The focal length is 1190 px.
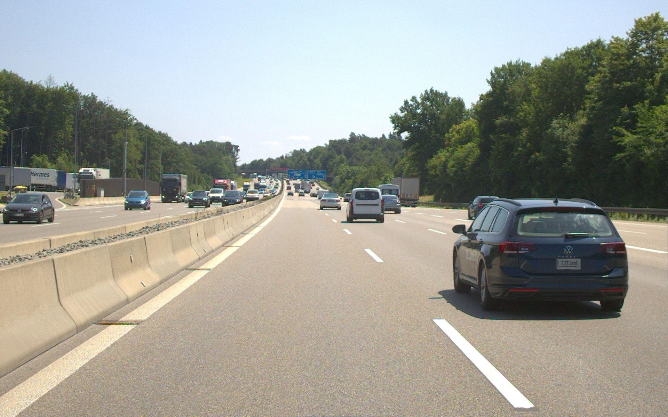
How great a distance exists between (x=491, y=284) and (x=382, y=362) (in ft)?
15.9

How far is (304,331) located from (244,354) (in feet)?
6.91

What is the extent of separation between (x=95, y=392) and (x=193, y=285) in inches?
412

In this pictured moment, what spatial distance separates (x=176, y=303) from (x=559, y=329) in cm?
566

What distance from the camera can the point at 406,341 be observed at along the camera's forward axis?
40.8 feet

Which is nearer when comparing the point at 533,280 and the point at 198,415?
the point at 198,415

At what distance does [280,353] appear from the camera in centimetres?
1138

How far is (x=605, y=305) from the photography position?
42.8 feet

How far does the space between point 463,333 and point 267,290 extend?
20.6 ft

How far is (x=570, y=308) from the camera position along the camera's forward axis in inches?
511

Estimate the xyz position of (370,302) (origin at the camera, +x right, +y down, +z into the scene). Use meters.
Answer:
(0.54, 1.37, 16.81)

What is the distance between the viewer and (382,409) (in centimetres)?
851

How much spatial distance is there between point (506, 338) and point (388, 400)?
401 cm

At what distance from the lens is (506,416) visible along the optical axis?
8184 millimetres

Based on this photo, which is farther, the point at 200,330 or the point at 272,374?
the point at 200,330

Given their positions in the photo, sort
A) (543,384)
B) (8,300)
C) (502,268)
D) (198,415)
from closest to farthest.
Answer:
(198,415), (543,384), (8,300), (502,268)

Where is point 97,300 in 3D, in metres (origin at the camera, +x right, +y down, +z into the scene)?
(-2.76, 1.12, 14.04)

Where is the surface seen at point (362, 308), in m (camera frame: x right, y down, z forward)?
(0.41, 1.38, 15.85)

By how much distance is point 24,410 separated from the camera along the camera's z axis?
8.39m

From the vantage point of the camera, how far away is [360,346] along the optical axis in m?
11.9

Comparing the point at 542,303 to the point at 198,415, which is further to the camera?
the point at 542,303

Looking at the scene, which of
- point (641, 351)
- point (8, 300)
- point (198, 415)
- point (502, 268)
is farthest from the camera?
point (502, 268)

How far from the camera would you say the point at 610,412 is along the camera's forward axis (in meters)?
8.46
